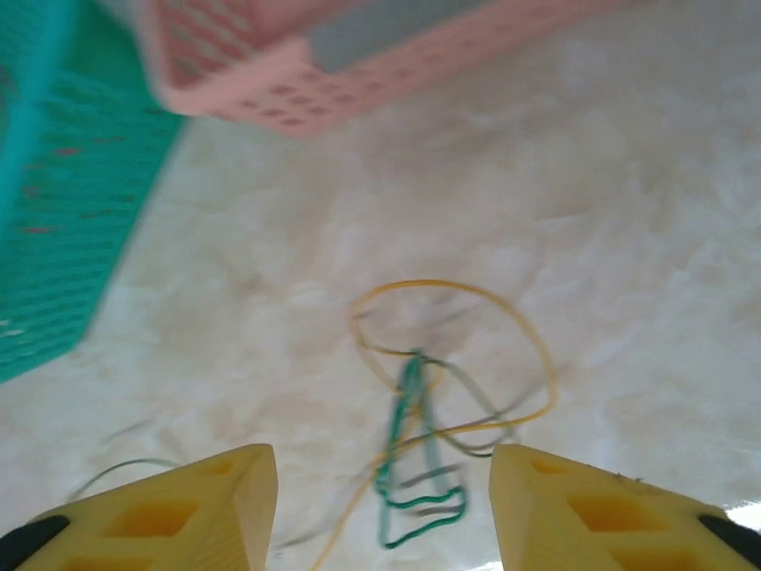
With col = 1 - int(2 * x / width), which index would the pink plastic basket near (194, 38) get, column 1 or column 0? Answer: Column 1
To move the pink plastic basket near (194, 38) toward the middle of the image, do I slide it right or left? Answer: Right
